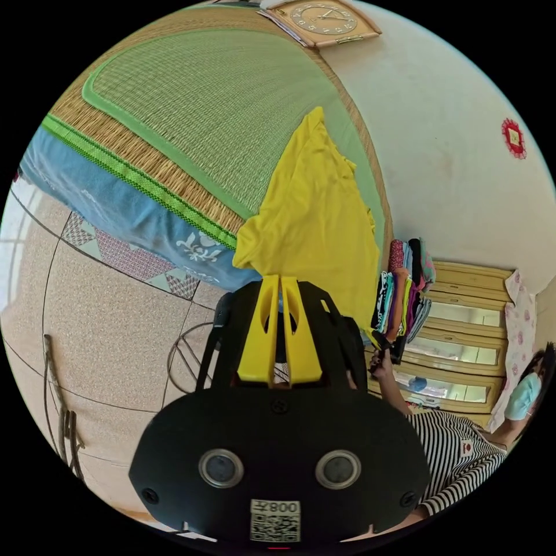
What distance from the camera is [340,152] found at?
37.6 cm

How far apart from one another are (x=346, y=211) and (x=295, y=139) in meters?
0.225

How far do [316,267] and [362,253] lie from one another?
0.312 meters

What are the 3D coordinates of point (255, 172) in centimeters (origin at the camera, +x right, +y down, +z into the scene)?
(-3.5, -14.9, 19.1)

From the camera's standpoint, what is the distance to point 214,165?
14.8 centimetres

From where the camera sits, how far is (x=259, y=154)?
0.190m

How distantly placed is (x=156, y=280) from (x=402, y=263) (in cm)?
165.0

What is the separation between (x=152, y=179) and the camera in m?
0.104

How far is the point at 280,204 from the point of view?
213mm

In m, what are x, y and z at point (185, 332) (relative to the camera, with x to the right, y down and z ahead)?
(-0.461, 0.239, 0.679)

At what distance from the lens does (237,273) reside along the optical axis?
0.820 feet

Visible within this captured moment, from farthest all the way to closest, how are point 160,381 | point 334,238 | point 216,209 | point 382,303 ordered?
point 382,303, point 160,381, point 334,238, point 216,209

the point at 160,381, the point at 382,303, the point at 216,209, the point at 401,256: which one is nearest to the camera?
the point at 216,209

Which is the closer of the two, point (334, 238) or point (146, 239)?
point (146, 239)

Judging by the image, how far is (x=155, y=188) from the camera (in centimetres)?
10.8

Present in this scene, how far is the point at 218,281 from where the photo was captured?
340mm

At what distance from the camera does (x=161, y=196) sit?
0.376 feet

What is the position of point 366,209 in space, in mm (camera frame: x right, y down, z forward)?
(330, -283, 541)

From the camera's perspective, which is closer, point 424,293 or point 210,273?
point 210,273

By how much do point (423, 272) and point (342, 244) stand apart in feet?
4.056

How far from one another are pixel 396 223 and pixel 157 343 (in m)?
1.937

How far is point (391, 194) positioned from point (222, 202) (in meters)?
1.363
